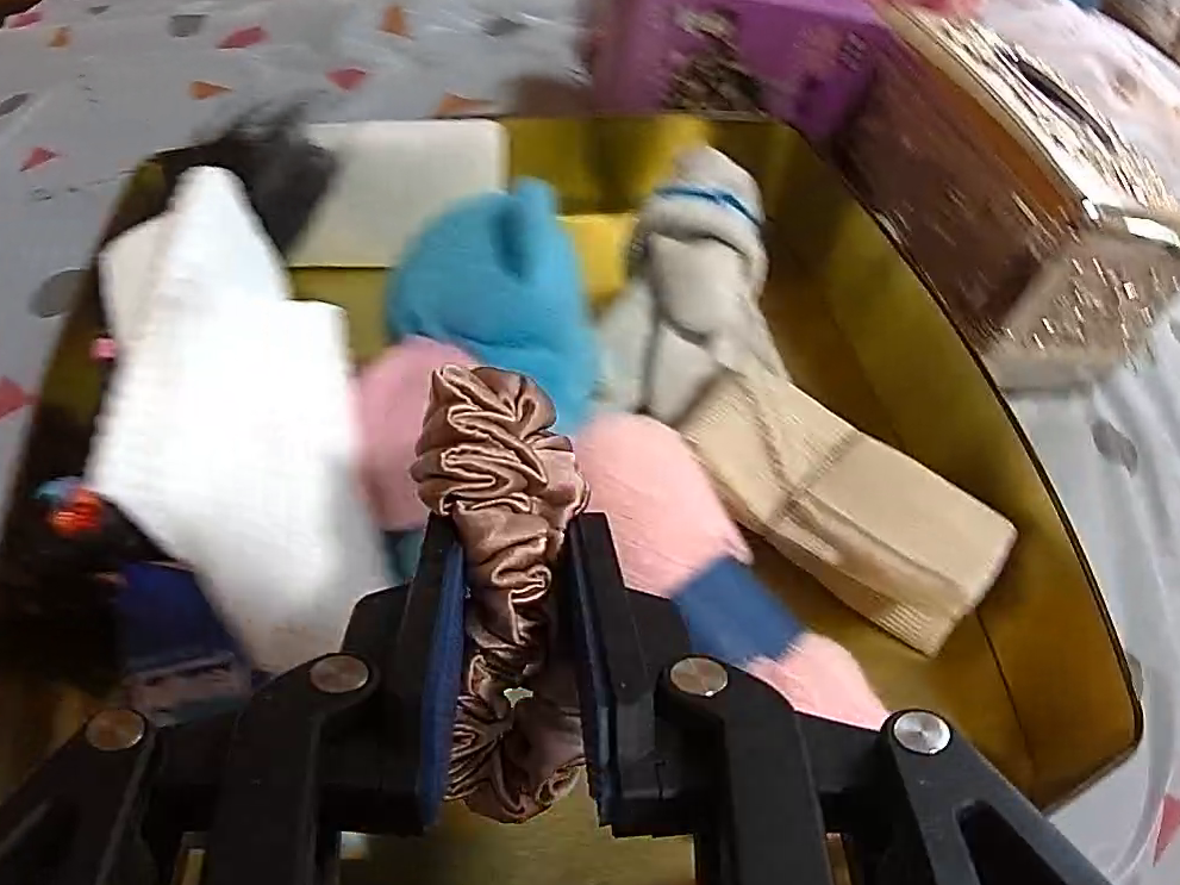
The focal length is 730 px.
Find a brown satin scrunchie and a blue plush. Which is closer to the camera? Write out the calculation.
Brown satin scrunchie: pixel (494, 468), depth ≈ 11.8 cm
Blue plush: pixel (488, 280), depth ≈ 19.6 cm
Depths: 11.8 < 19.6
Answer: brown satin scrunchie
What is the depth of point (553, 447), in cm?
12.5
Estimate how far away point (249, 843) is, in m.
0.049
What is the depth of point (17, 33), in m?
0.485
